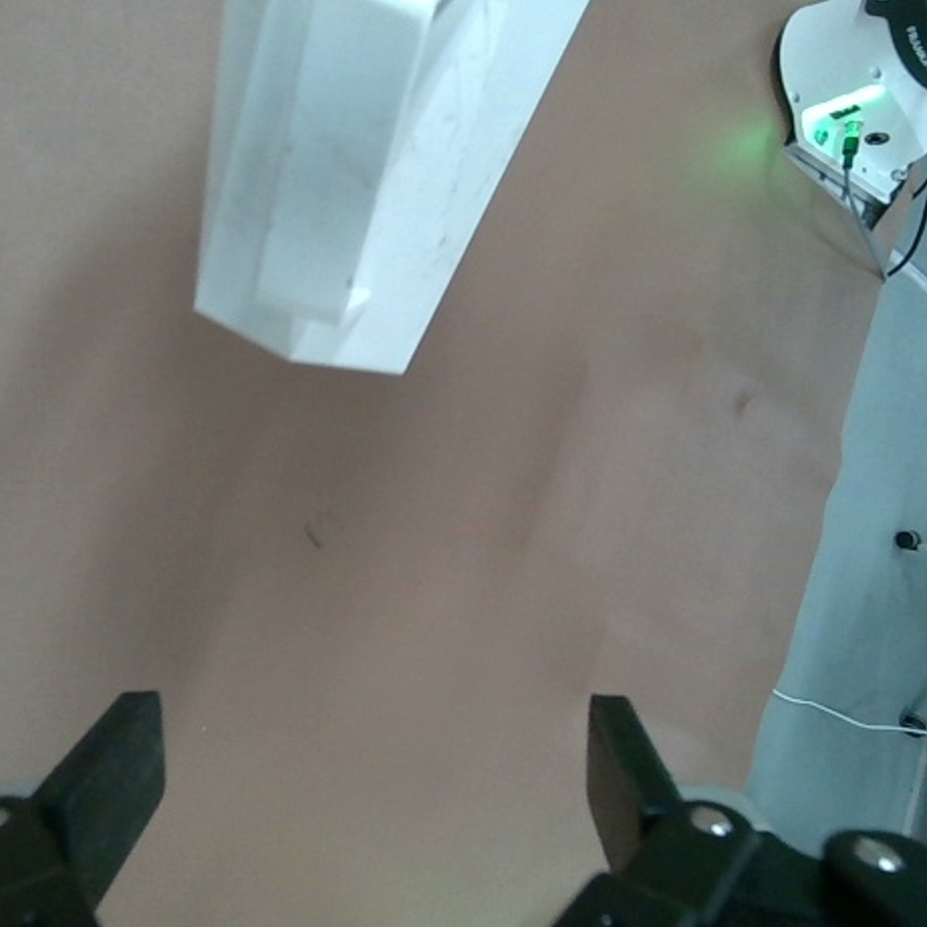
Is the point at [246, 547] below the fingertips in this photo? no
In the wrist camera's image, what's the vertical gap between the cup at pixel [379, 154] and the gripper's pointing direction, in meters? 0.132 meters up
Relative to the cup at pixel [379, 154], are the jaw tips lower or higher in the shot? lower
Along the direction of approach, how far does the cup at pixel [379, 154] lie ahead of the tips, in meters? 0.037 meters
